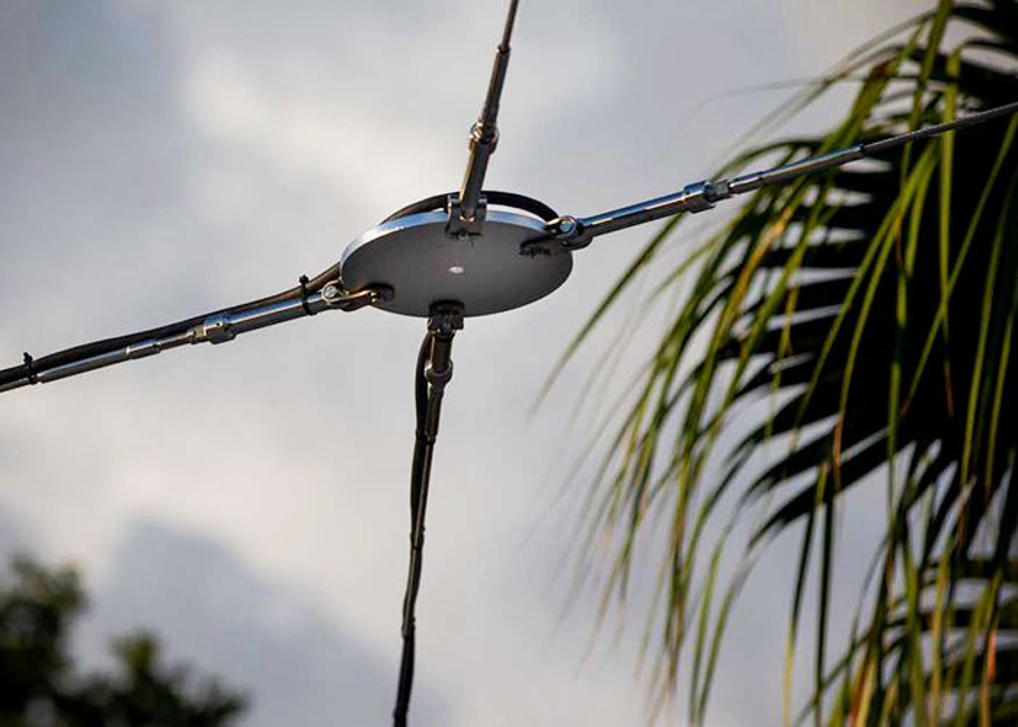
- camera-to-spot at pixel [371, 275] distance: 2.06 m
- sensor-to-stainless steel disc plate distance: 2.06 m
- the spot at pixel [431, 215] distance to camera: 2.01 m
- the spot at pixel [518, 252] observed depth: 2.02 m
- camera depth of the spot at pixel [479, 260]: 2.05 m
